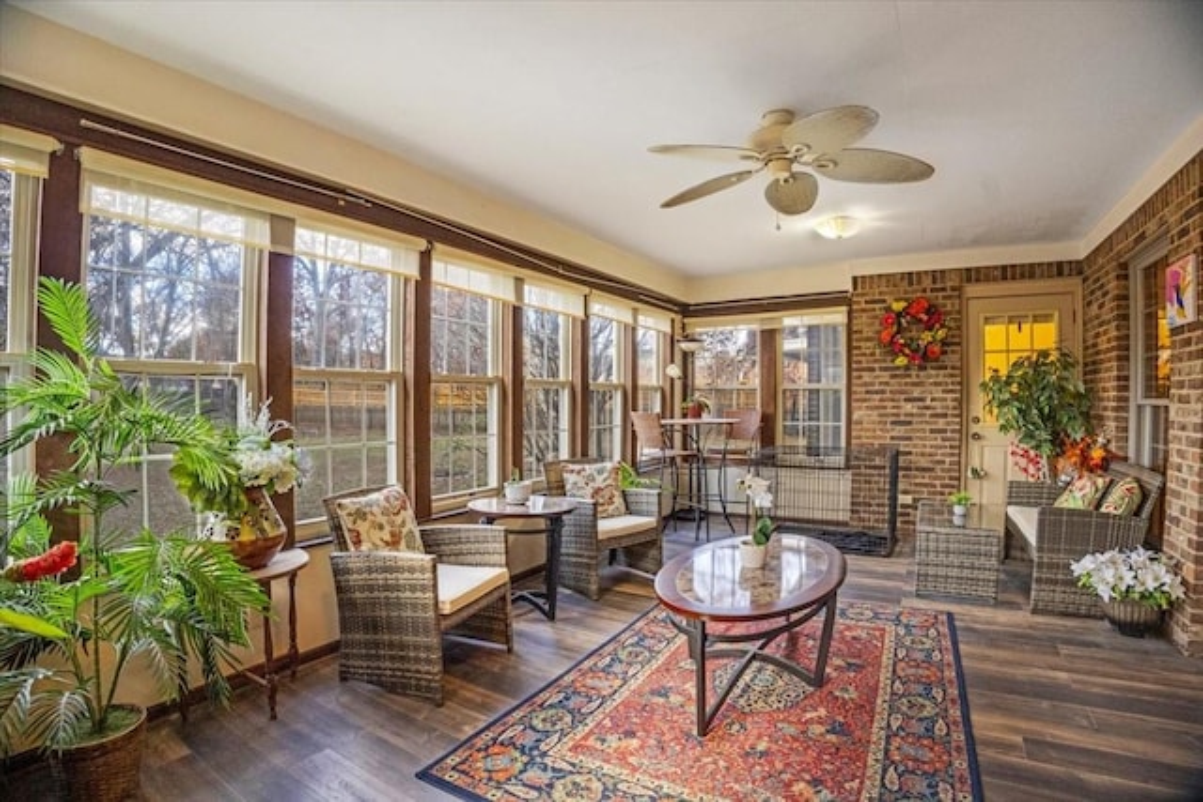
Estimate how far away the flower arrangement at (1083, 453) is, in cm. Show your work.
Edges: (1059, 456), (1114, 456)
True size ≈ 34.5 cm
Apparent size = 1114 − 1059 = 55 px
Focal length ≈ 610 px
Distance = focal length × true size ÷ apparent size = 610 × 34.5 ÷ 55 = 382.6 cm
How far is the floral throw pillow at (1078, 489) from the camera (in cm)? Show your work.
Edges: (1053, 506), (1111, 477)
True size ≈ 39.6 cm
Apparent size = √((1111 − 1053)² + (506 − 477)²) = 65 px
Distance = focal length × true size ÷ apparent size = 610 × 39.6 ÷ 65 = 371.6 cm
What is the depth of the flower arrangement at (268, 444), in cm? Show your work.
Edges: (269, 401), (270, 493)
True size ≈ 35.7 cm
Apparent size = √((270 − 269)² + (493 − 401)²) = 92 px
Distance = focal length × true size ÷ apparent size = 610 × 35.7 ÷ 92 = 236.7 cm
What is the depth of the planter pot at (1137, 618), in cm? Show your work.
Edges: (1102, 606), (1165, 618)
True size ≈ 32.4 cm
Apparent size = √((1165 − 1102)² + (618 − 606)²) = 64 px
Distance = focal length × true size ÷ apparent size = 610 × 32.4 ÷ 64 = 308.8 cm
